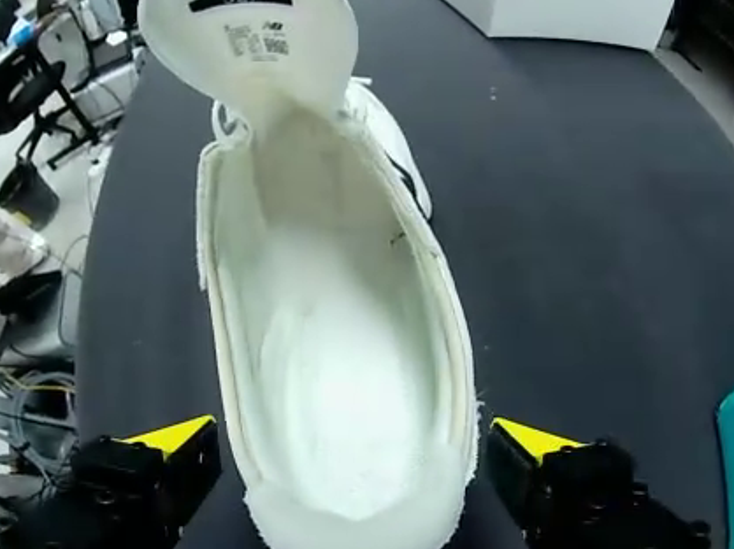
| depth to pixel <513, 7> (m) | 0.299 |
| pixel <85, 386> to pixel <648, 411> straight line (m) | 0.352 |
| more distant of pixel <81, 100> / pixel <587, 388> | pixel <81, 100> |
